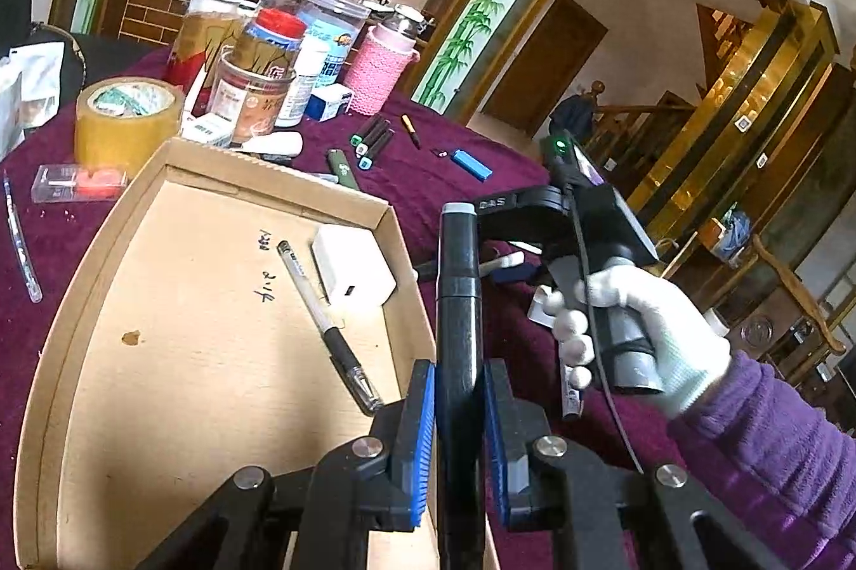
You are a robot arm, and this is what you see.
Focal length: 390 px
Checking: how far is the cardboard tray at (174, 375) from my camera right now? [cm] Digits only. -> 15.5
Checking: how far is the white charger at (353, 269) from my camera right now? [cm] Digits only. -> 26.0
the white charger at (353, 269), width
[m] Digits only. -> 0.049
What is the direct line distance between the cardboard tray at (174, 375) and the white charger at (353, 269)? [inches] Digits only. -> 5.5
